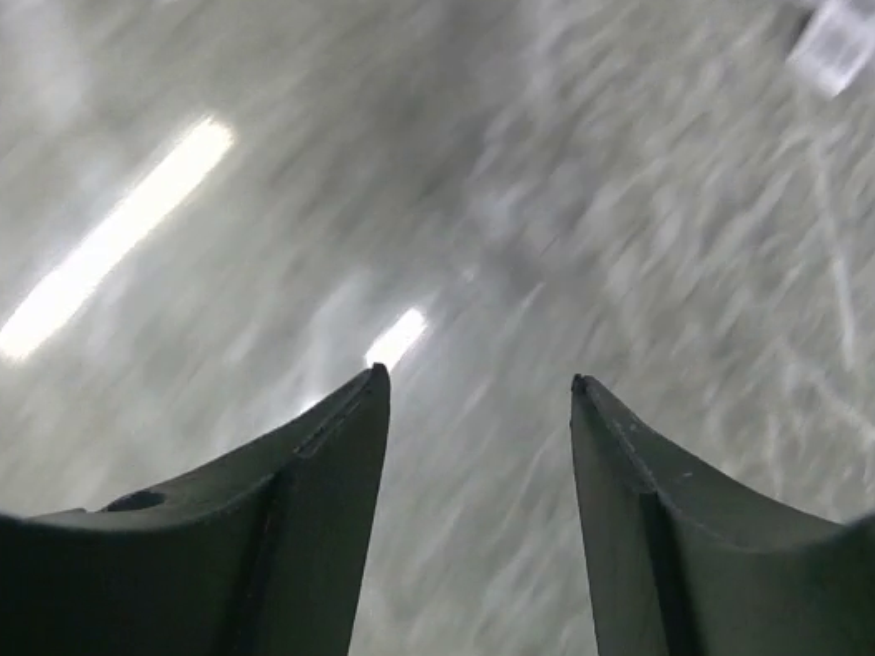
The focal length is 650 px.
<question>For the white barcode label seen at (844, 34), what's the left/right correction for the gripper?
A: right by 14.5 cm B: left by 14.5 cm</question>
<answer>A: right by 14.5 cm</answer>
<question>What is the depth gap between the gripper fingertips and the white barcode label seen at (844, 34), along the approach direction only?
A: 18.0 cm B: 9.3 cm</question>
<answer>A: 18.0 cm</answer>
